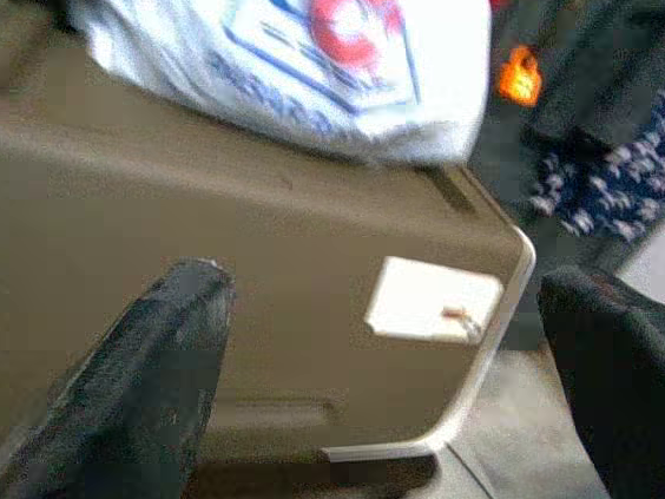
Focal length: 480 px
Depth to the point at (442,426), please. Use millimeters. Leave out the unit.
413
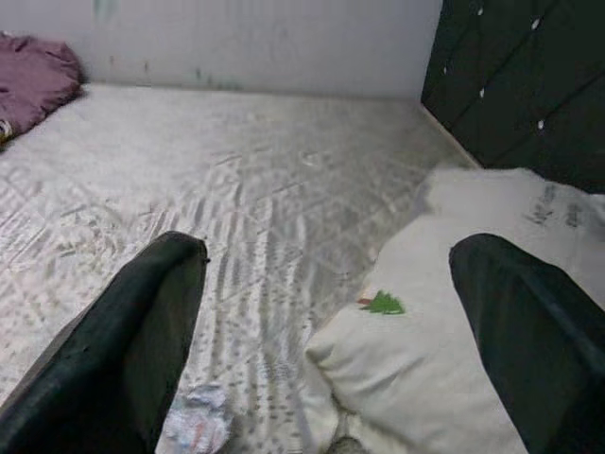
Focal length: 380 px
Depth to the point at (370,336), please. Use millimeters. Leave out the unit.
408
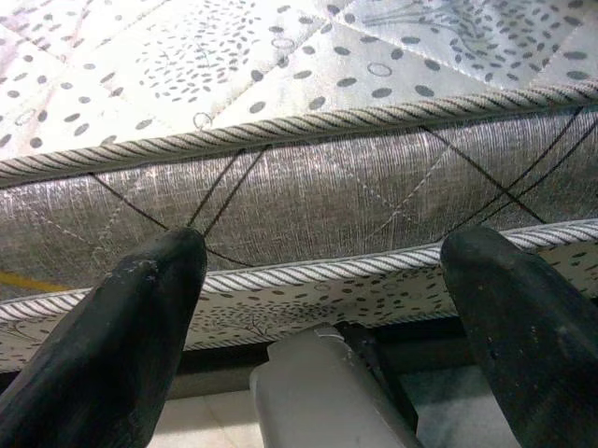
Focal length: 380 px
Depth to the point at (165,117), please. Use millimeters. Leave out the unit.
173
